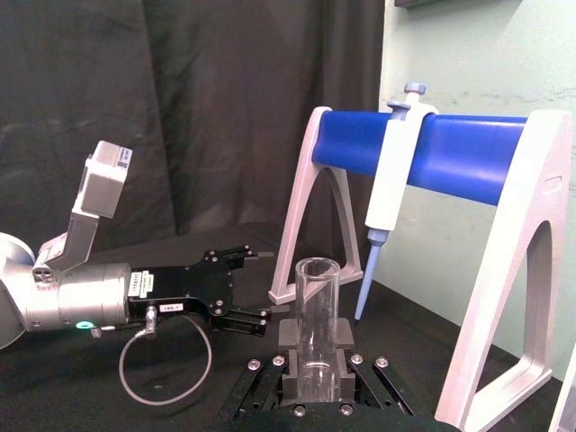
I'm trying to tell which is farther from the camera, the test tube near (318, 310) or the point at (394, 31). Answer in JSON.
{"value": "point at (394, 31)"}
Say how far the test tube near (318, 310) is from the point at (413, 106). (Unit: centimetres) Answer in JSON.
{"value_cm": 24.8}
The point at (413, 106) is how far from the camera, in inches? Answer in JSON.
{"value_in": 12.5}
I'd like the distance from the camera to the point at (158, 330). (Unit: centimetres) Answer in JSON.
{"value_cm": 45.9}
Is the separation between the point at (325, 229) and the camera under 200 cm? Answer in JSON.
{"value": true}
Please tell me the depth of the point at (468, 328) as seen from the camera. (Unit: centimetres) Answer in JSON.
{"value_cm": 28.1}
